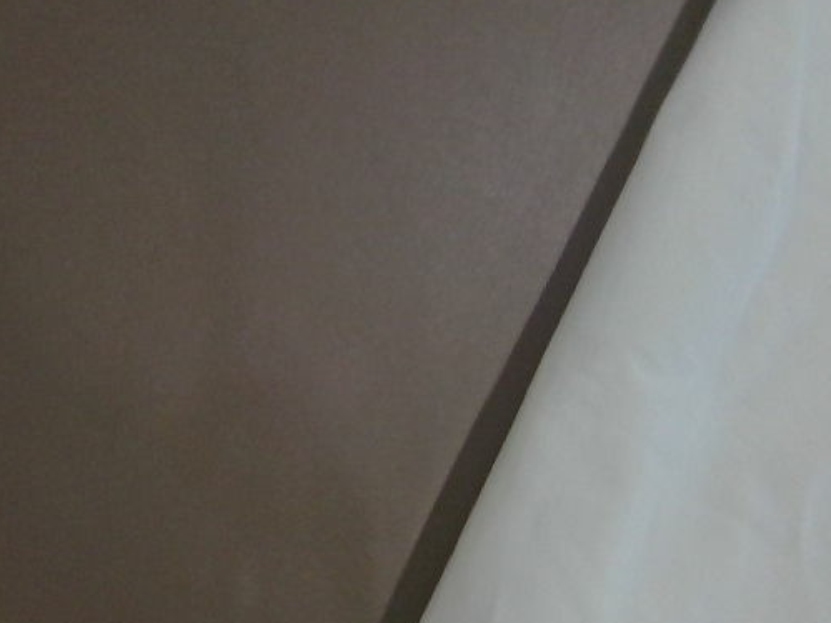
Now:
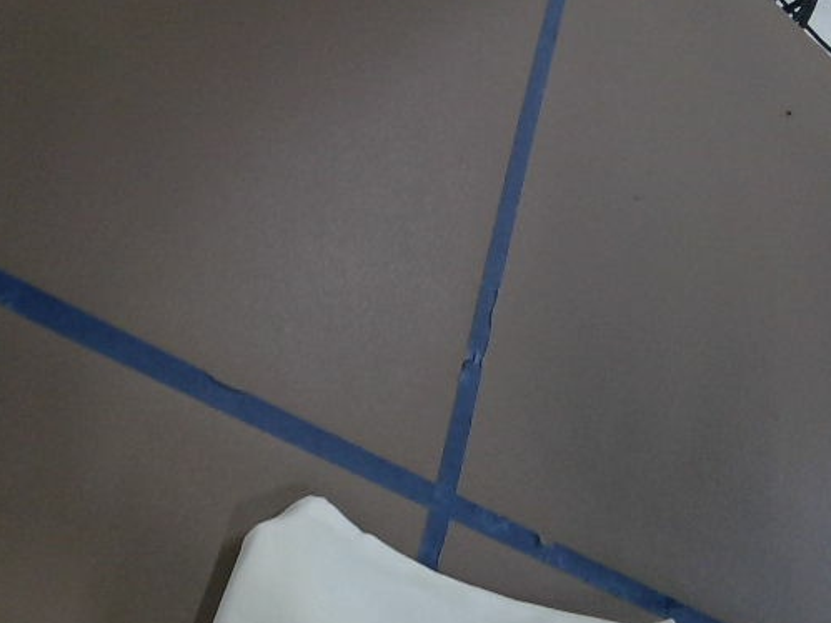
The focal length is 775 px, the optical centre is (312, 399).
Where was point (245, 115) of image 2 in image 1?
out of view
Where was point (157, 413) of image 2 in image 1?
out of view
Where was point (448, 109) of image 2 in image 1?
out of view
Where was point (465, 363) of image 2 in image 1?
out of view
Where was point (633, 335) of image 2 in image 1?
out of view
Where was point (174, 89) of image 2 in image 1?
out of view
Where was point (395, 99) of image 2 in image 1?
out of view
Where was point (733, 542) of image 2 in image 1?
out of view
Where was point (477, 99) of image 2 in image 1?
out of view
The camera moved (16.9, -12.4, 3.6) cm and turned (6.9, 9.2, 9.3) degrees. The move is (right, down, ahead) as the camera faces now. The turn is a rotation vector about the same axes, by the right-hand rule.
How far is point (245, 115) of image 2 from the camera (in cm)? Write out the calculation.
Same point in image 1: out of view, so can't triangulate
Estimated depth ≈ 28.4 cm
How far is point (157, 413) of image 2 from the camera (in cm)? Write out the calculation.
Same point in image 1: out of view, so can't triangulate
Estimated depth ≈ 24.4 cm
